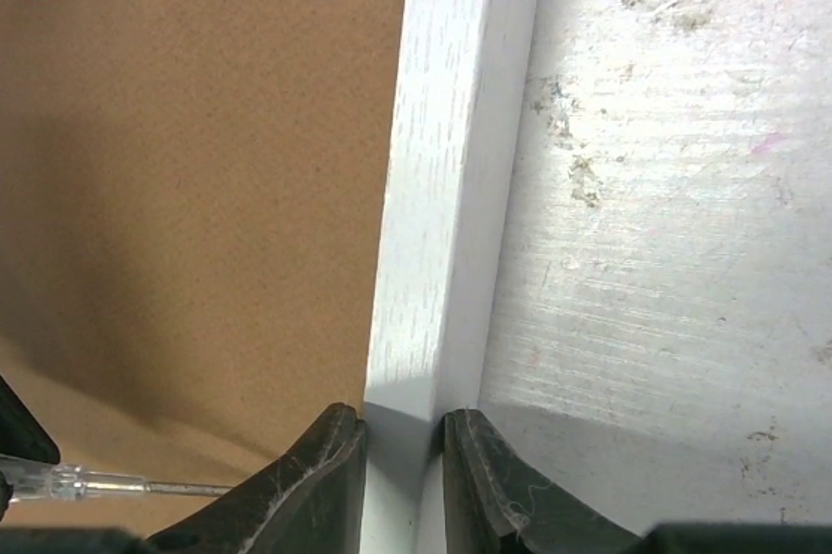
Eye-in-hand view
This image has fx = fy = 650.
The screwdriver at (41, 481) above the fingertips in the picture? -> no
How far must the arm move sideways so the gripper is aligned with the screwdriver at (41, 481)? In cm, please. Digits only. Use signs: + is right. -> -9.4
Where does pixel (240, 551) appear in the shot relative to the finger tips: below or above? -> below
